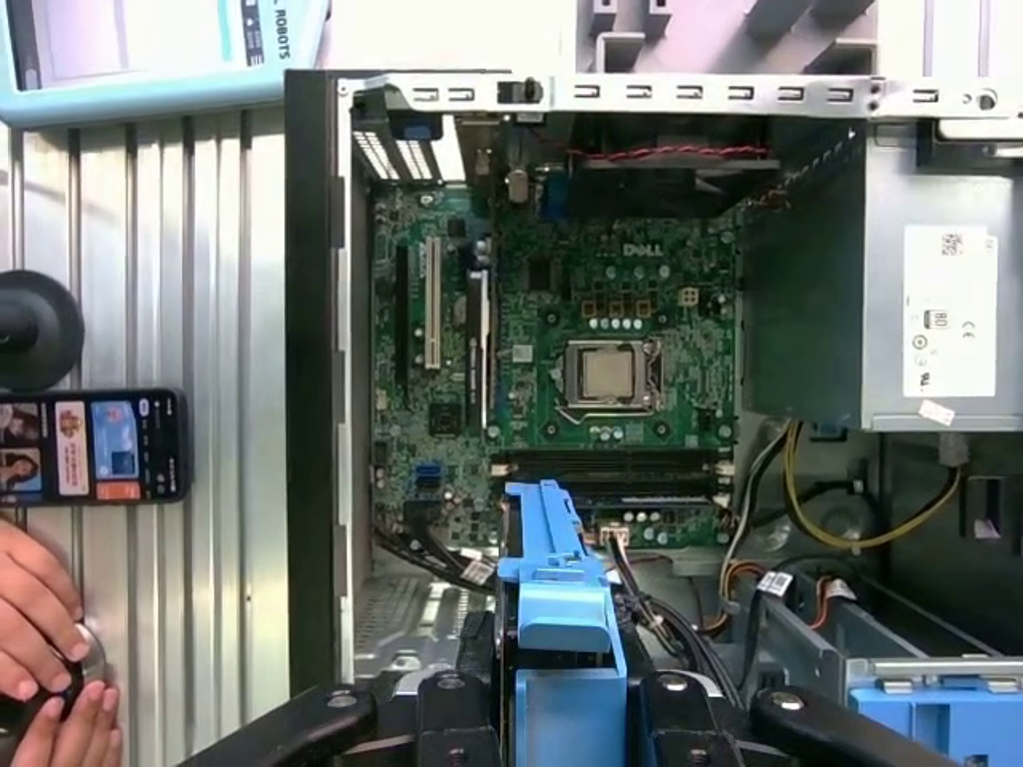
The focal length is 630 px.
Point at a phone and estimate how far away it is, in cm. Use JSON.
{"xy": [112, 446], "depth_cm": 42.8}
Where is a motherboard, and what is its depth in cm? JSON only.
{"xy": [560, 350], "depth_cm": 42.5}
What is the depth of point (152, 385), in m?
0.440
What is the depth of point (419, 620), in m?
0.349
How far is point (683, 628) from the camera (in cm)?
37.6
